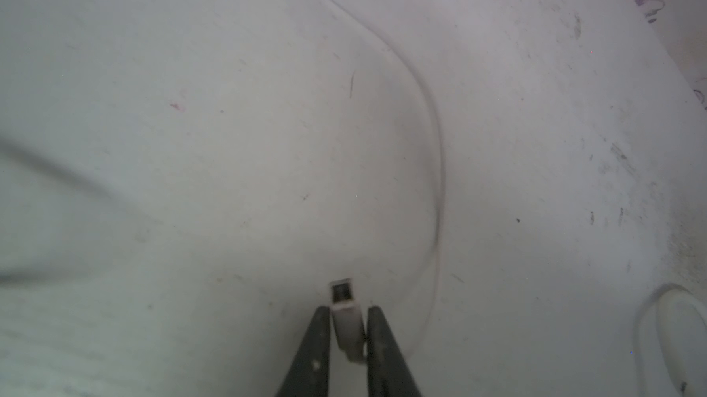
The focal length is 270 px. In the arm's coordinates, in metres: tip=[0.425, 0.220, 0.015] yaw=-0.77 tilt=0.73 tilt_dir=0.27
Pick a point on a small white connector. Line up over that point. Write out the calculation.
Small white connector: pixel (345, 297)
Going straight down, the gripper lands at: (341, 324)
Error right in the picture ≈ 0.003 m
Error up in the picture ≈ 0.007 m
Picture right, in the arm's axes = (cos(yaw), sin(yaw)) = (cos(-0.77), sin(-0.77)) = (0.718, -0.696)
Picture up, in the arm's axes = (-sin(yaw), cos(yaw)) = (0.696, 0.718)
Move = error right × picture right + error up × picture up = 0.003 × (0.718, -0.696) + 0.007 × (0.696, 0.718) = (0.007, 0.003) m
Target = tip + move = (0.425, 0.220) + (0.007, 0.003) = (0.432, 0.223) m
Length of the move = √(0.007² + 0.003²) = 0.008 m
Lined up before moving (within 0.02 m)? 0.008 < 0.02, so yes
